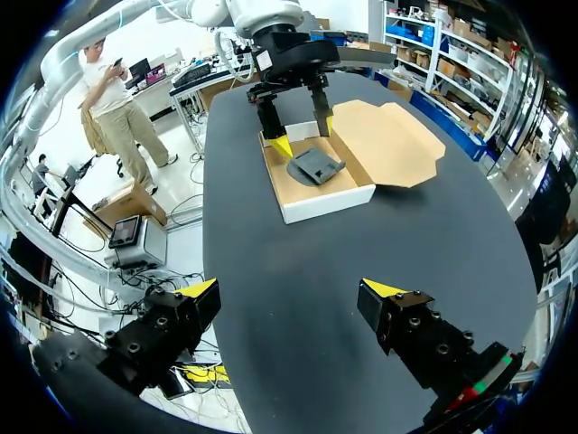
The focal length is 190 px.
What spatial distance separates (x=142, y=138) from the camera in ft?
3.96

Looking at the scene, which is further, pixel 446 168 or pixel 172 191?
pixel 172 191

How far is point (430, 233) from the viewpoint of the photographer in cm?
24.4

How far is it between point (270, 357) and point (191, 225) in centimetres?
111.6

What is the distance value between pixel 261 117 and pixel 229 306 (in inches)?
9.87

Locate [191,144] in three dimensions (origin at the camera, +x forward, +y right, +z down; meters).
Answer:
(1.774, -1.100, -0.803)

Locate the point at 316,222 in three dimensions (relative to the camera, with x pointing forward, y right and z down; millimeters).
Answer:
(272, 36, 8)

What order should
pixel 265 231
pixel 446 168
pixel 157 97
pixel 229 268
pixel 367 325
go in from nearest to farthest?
1. pixel 367 325
2. pixel 229 268
3. pixel 265 231
4. pixel 446 168
5. pixel 157 97

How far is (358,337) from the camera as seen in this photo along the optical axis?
7.20 inches

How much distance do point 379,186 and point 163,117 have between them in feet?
12.38

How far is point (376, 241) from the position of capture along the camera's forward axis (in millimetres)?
248

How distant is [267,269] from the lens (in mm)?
239

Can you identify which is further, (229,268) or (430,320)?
(229,268)

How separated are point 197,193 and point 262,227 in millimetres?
1305

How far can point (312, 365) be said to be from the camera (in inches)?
6.68

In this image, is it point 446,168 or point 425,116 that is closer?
point 446,168

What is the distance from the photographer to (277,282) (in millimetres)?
229

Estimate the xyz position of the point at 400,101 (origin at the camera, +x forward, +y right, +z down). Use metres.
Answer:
(0.513, 0.398, -0.421)

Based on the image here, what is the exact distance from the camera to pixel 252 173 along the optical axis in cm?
33.6

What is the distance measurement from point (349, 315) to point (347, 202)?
0.16 metres

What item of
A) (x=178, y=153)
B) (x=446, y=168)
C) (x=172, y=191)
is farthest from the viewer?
(x=178, y=153)

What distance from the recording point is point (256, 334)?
194 millimetres

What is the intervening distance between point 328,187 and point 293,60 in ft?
0.66
